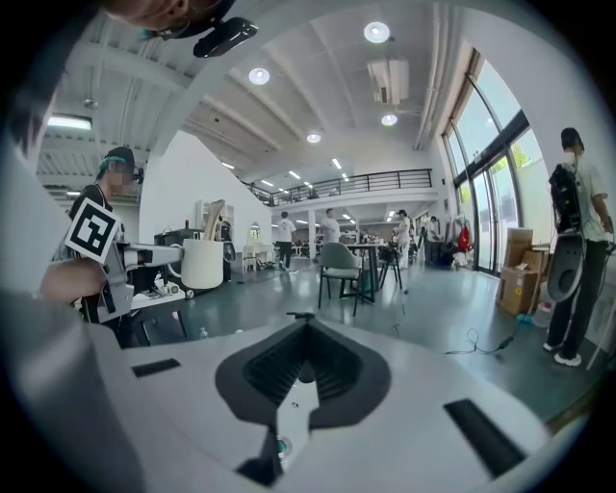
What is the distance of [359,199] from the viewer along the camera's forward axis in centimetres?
588.8

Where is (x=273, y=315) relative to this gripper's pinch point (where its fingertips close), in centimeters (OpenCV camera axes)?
(-41.2, 72.7, 142.3)

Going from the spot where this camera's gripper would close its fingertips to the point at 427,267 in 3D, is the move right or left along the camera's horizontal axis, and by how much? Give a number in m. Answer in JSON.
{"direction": "right", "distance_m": 3.605}

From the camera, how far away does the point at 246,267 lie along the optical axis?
4.024 metres

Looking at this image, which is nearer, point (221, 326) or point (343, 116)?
point (221, 326)

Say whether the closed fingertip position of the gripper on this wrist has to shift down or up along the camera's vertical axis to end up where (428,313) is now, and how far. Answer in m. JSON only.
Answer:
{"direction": "down", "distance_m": 0.692}

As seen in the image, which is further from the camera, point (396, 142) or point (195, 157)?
point (396, 142)

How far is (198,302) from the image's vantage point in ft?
5.503

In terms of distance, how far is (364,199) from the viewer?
228.57 inches

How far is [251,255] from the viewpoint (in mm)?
4205

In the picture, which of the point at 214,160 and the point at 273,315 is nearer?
the point at 273,315

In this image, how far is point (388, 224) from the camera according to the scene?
7.169 meters

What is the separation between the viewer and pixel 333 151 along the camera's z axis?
636.9 centimetres

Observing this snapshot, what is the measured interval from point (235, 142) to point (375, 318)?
28.582 feet

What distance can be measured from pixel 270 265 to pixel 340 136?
22.094 ft

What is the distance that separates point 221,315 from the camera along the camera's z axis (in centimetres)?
142.8

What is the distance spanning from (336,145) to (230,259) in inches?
271.35

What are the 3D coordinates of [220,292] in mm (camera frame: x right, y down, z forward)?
(-1541, 784, 2199)

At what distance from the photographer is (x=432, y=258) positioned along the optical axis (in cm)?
433.3

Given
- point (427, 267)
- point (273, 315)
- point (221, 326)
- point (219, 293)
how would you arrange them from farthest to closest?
point (427, 267) > point (219, 293) > point (273, 315) > point (221, 326)

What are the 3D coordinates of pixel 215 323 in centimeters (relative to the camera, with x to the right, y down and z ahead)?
(-100.0, 80.0, 125.4)

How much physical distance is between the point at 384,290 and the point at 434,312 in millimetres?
937

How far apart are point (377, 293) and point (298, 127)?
777.1 cm

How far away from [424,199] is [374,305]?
5.502 metres

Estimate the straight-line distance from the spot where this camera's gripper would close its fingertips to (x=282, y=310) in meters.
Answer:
1.742

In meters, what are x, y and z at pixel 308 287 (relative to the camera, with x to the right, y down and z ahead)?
(-0.042, 0.745, 2.586)

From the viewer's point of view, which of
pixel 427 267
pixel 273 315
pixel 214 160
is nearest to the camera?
pixel 273 315
